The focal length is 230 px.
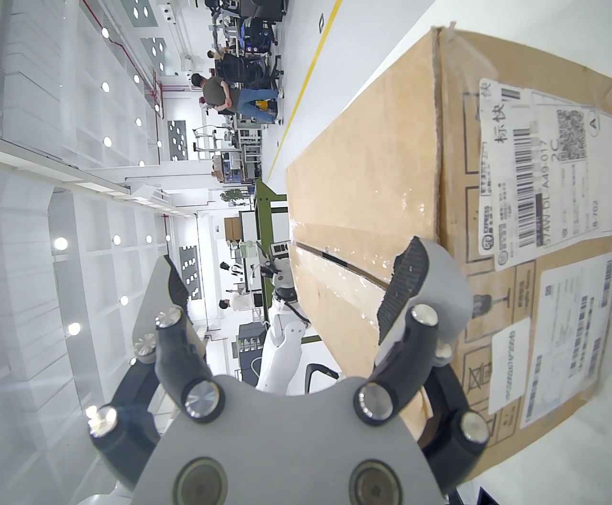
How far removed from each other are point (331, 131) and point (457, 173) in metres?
0.115

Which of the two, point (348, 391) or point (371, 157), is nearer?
point (348, 391)

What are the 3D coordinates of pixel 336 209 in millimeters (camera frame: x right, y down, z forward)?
(32, -28, 191)

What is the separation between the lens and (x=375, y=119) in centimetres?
12.1

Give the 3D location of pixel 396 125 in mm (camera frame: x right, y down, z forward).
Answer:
(48, -57, 106)

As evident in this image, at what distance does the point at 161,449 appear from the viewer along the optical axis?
0.045 meters

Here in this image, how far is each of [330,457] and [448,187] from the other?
0.097m

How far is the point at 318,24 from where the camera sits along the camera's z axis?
1.710 metres

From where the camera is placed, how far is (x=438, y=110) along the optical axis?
0.085m

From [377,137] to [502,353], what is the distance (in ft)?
0.419

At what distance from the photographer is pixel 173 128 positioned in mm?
5604

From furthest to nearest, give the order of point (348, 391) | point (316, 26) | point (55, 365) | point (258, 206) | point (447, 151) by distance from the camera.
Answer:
point (55, 365) > point (316, 26) > point (258, 206) > point (447, 151) > point (348, 391)

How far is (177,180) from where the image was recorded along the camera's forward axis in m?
4.973

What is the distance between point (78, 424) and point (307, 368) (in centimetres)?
549.2

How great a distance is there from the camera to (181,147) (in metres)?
5.675

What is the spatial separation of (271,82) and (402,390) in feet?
12.812

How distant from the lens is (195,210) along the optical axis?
6.013m

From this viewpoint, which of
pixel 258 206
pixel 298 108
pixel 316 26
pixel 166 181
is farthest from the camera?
pixel 166 181

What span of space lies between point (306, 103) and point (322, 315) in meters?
2.406

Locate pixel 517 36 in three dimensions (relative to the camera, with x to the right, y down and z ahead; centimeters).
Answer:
(18.6, -17.3, 16.0)

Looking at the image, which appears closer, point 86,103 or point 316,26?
point 316,26

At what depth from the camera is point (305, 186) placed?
26.6 centimetres

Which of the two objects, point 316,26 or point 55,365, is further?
point 55,365
